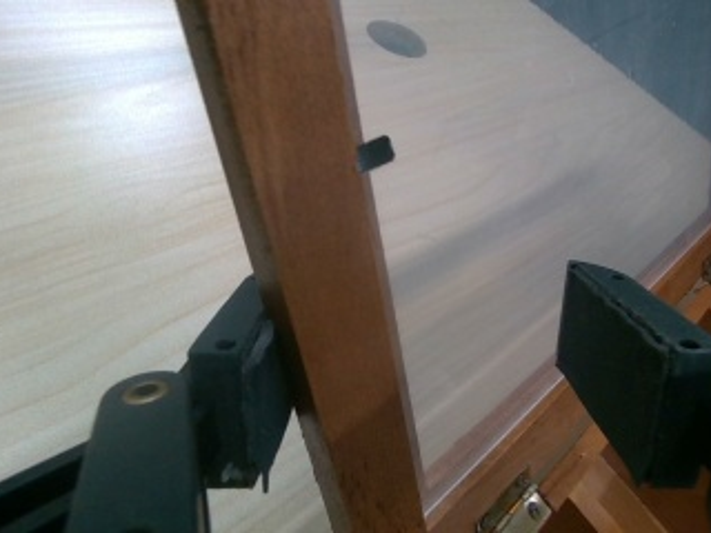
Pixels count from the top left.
point (301, 220)-point (476, 414) closer to camera: point (301, 220)
camera depth of the brass hinge located at (514, 509): 115 millimeters
est. distance point (476, 414) to the brass hinge located at (514, 509): 25 millimeters
depth offset point (114, 174) relative to point (669, 505): 33 millimeters
